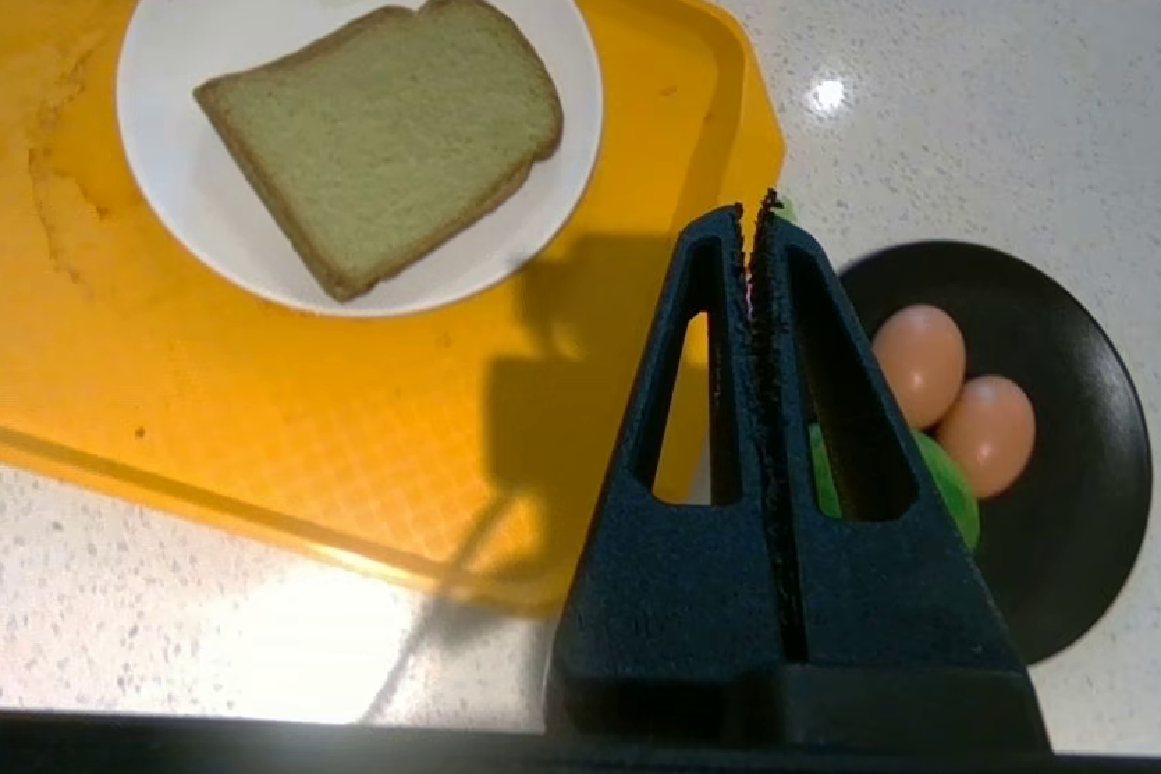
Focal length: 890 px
### Is the bread too wide to fit between gripper fingers that open to 8.6 centimetres?
Yes.

### In which horizontal direction must the bread be translated to be centred in the frame?
right

